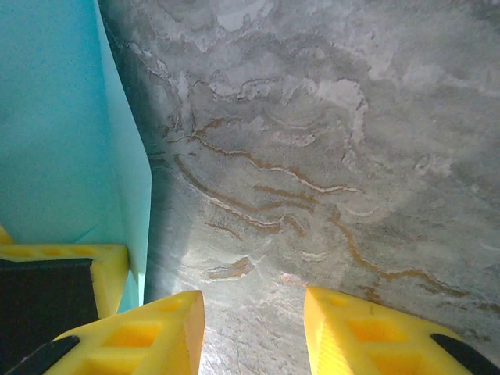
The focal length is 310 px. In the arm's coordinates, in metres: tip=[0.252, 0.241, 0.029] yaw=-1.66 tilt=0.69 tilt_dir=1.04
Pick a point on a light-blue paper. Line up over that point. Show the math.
Light-blue paper: pixel (75, 173)
Going straight down, the gripper lands at: (279, 284)
Offset right in the picture ≈ -0.105 m
Offset up in the picture ≈ 0.035 m
Picture right, in the arm's axes = (cos(yaw), sin(yaw)) = (cos(-1.66), sin(-1.66)) = (-0.089, -0.996)
Picture up, in the arm's axes = (-sin(yaw), cos(yaw)) = (0.996, -0.089)
Move = offset right · picture right + offset up · picture up = -0.105 · (-0.089, -0.996) + 0.035 · (0.996, -0.089) = (0.044, 0.101) m
Goal = tip + move = (0.252, 0.241) + (0.044, 0.101) = (0.296, 0.342) m
Length of the move = √(0.044² + 0.101²) = 0.110 m
Lined up to begin with (within 0.02 m)? 0.110 ≥ 0.02, so no
